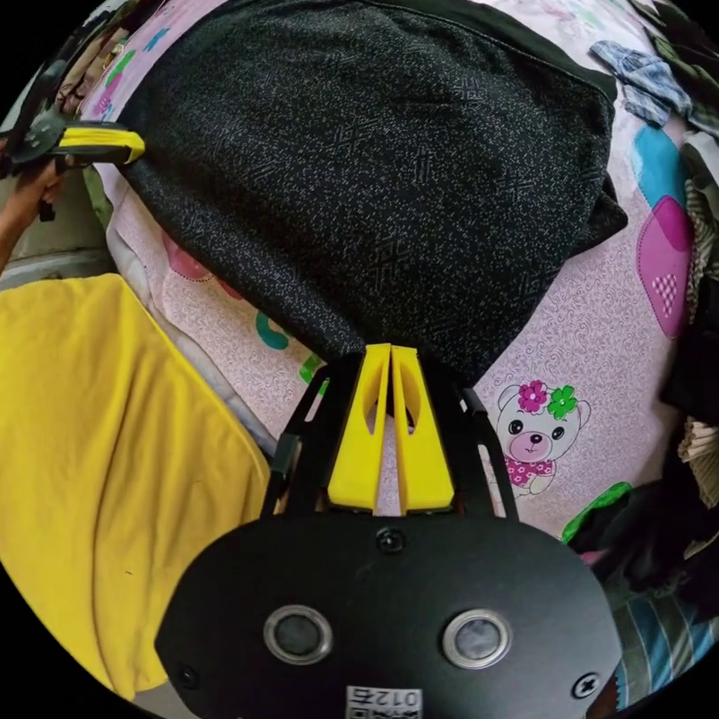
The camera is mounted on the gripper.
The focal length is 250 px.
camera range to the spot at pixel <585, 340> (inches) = 5.9
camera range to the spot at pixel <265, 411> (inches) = 9.1
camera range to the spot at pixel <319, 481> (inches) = 2.5
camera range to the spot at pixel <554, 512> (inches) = 7.9
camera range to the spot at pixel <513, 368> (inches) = 6.8
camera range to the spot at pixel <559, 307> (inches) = 5.9
